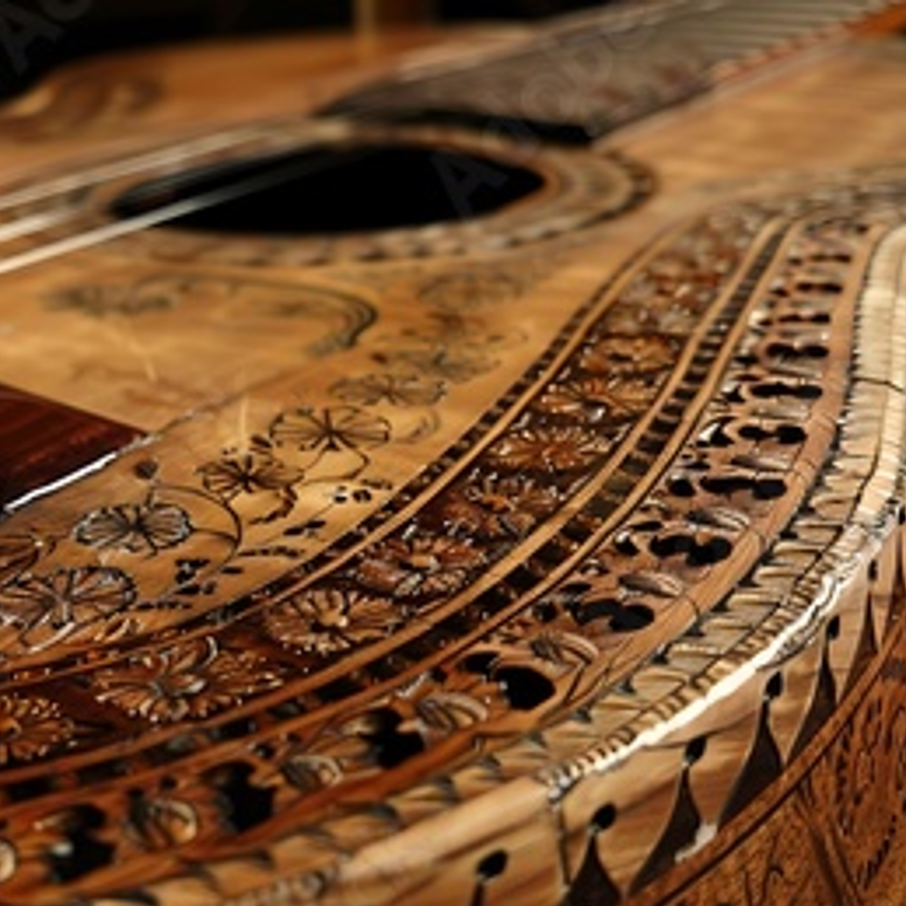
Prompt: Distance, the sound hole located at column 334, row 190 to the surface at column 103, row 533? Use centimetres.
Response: approx 21 centimetres

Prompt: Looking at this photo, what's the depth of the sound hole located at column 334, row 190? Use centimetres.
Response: Its depth is about 51 centimetres.

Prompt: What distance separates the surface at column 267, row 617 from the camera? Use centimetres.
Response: Somewhere near 29 centimetres.

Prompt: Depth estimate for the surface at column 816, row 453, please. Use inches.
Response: Depth: 12 inches.

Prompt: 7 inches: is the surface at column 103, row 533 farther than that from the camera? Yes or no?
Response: yes

